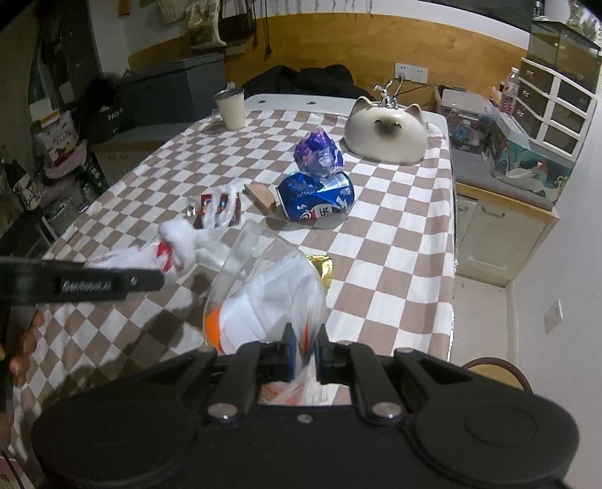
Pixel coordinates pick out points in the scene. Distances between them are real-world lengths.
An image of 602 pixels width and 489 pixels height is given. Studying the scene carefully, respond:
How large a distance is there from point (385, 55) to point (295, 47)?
0.495 m

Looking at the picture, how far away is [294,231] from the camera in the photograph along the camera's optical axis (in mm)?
402

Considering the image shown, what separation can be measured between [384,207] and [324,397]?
0.304 meters

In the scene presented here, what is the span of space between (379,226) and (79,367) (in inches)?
18.50

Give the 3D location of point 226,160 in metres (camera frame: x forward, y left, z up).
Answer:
(0.565, 0.175, 0.220)

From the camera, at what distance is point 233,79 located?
1469 millimetres

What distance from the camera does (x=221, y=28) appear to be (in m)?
1.150

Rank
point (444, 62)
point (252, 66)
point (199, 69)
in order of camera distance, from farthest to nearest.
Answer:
point (252, 66) → point (199, 69) → point (444, 62)

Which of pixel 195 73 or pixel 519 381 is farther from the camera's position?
pixel 195 73

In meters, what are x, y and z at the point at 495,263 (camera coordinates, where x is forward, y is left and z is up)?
(1.090, -0.876, -0.008)

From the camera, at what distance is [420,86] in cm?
114.4

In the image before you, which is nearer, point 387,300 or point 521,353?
point 387,300

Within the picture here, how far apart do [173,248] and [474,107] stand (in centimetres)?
121.2

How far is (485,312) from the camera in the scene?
1103 millimetres

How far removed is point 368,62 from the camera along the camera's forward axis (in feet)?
3.809

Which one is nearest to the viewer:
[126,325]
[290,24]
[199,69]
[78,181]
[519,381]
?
[126,325]

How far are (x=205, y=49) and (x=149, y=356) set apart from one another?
5.986 ft

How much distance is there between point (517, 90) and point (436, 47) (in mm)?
484

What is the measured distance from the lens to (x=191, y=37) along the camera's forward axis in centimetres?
120.5

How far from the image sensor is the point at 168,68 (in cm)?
113.5

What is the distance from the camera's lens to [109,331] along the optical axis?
296 mm

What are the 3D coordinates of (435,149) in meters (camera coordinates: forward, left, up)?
(0.534, -0.283, 0.246)

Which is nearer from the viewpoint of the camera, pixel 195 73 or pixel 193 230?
pixel 193 230
